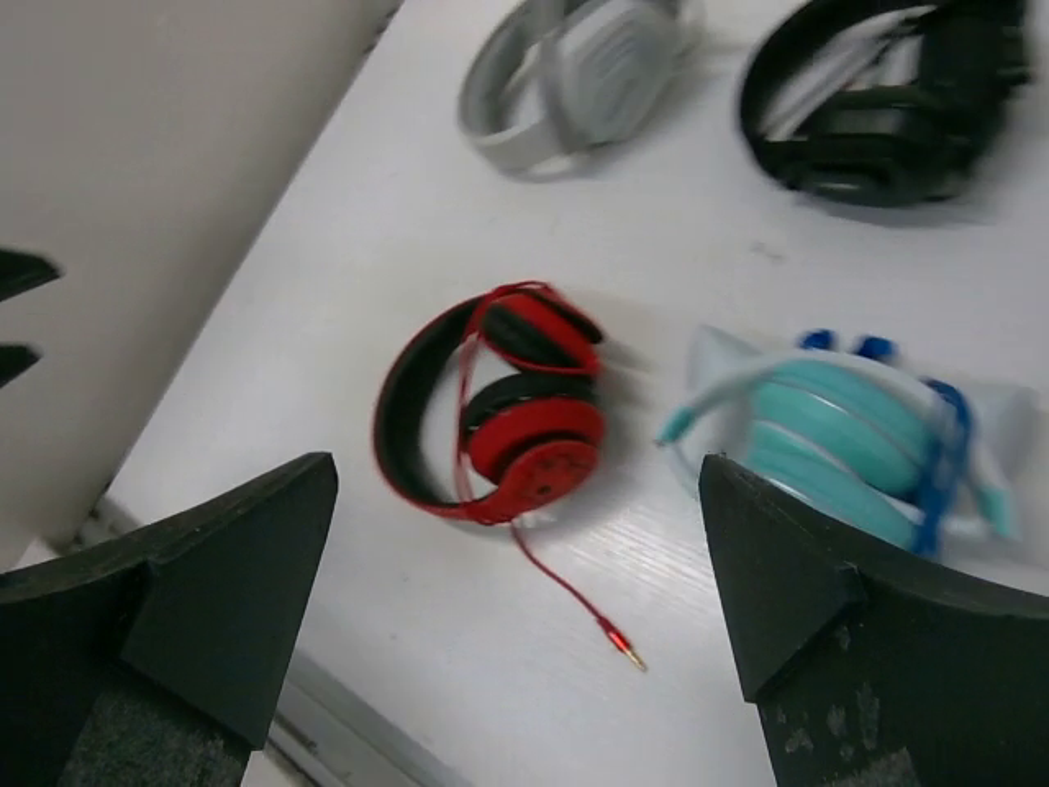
What is the maximum extent of the earcup @ <533, 328> (centimeters)?
about 7.6 cm
Looking at this photo, what's the depth of the earcup @ <533, 328> (centimeters)?
about 39.9 cm
